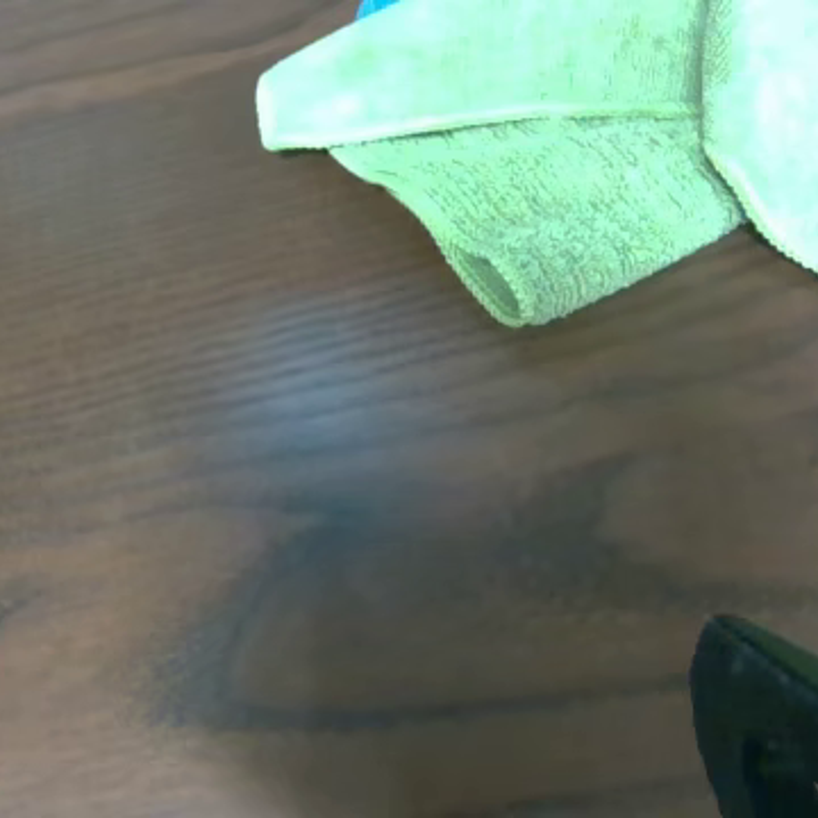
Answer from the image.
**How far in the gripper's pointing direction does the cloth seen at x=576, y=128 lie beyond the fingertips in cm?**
16.5

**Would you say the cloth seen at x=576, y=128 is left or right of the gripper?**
right

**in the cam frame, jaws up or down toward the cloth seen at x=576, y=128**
up

